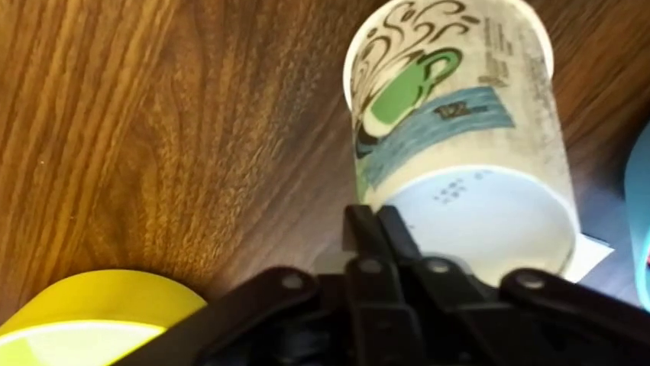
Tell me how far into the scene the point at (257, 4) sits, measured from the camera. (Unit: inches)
9.4 inches.

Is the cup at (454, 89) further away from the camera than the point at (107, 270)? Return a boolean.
False

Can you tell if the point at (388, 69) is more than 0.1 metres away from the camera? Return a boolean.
True

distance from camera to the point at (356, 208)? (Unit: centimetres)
16.5 centimetres.

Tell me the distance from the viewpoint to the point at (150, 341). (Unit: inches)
3.9 inches.

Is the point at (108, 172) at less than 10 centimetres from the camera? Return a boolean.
False

